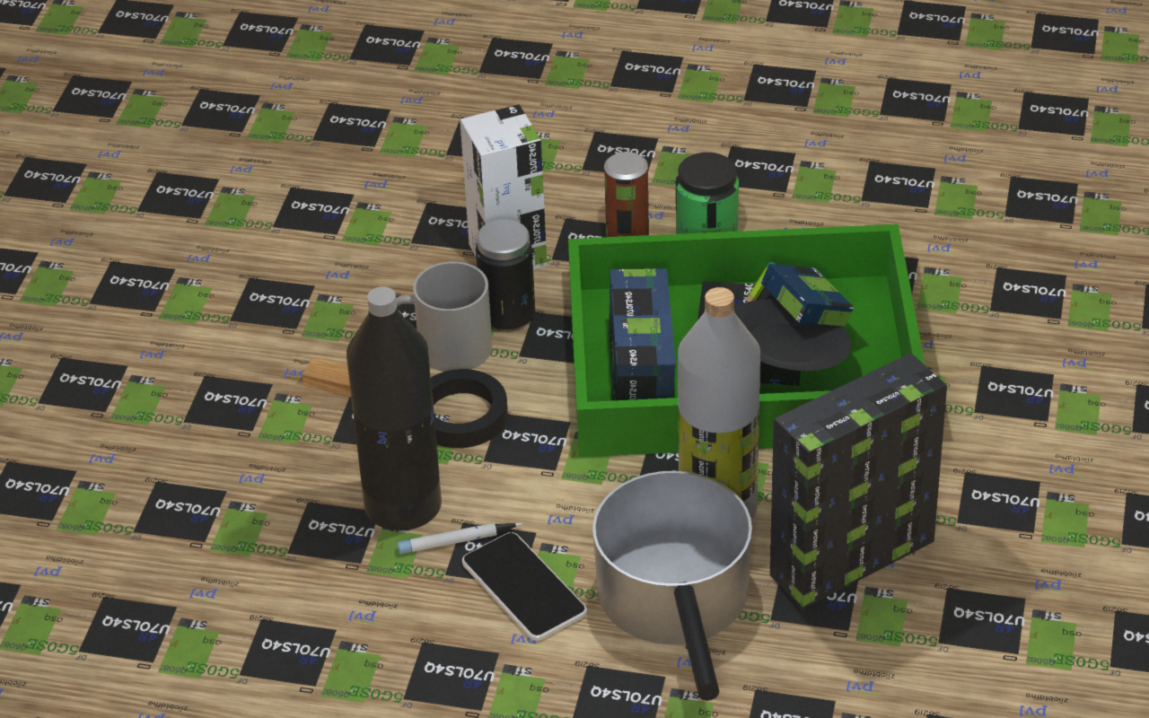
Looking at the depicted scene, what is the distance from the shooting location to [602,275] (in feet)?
10.97

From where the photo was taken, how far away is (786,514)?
9.527ft

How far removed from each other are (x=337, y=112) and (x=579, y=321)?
60.9 cm

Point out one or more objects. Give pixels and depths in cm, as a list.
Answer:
- bottle (393, 417): 295.1 cm
- marker (453, 537): 304.2 cm

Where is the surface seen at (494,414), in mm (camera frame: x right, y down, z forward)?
(-93, 64, 3169)

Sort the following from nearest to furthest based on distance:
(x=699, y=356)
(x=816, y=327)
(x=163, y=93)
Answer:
(x=699, y=356)
(x=816, y=327)
(x=163, y=93)

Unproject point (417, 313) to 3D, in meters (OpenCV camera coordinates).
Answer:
(-0.184, -0.053, 3.229)

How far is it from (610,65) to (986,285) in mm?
651

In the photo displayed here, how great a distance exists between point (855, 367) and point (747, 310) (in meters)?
0.15

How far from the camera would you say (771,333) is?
10.512 ft

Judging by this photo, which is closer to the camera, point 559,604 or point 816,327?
point 559,604

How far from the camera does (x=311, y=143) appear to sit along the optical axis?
3.59 metres

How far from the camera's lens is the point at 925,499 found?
2971 millimetres

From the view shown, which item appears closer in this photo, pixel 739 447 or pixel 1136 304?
pixel 739 447

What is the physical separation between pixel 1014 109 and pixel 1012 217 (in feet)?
0.74

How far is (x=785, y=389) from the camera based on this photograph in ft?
10.55

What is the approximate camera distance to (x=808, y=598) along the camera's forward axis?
9.696 ft

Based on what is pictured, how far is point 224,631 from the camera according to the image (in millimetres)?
2966
